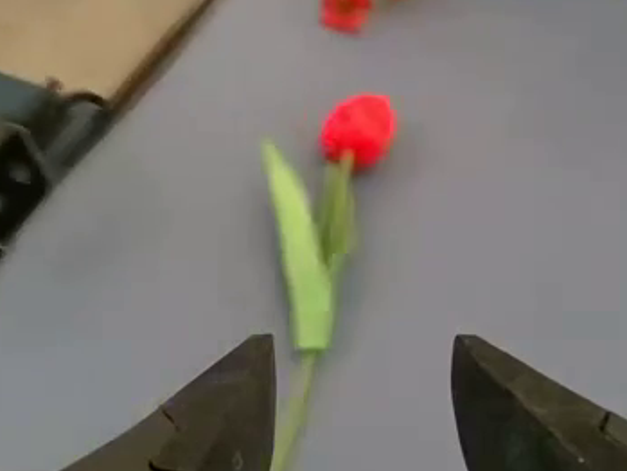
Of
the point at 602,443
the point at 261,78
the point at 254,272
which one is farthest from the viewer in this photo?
the point at 261,78

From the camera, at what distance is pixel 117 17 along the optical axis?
1.85m

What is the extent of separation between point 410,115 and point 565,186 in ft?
0.29

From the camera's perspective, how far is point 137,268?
10.19 inches

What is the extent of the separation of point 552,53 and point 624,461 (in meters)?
0.35

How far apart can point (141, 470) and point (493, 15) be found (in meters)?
0.40

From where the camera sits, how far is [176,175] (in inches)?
11.65

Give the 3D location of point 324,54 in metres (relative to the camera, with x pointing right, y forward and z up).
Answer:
(0.007, 0.361, 0.110)

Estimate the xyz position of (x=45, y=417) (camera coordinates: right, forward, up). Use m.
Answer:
(-0.101, 0.214, -0.069)

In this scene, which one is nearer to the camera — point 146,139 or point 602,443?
point 602,443

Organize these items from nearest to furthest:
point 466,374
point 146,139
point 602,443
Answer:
point 602,443 < point 466,374 < point 146,139

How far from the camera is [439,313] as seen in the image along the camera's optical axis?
0.802 feet

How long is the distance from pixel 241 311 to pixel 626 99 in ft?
0.83

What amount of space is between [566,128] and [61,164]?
266 mm

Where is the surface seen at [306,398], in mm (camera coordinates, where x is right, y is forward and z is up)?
(-3, 220, -62)

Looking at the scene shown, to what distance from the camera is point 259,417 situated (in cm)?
8.5

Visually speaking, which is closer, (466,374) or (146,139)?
(466,374)

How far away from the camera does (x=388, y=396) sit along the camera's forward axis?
221 millimetres

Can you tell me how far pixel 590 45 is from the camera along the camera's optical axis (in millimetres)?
367

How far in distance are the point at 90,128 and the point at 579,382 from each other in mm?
266

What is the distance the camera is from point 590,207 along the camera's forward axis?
0.28 metres

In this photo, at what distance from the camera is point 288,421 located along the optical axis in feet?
0.70

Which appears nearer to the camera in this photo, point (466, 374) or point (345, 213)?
point (466, 374)
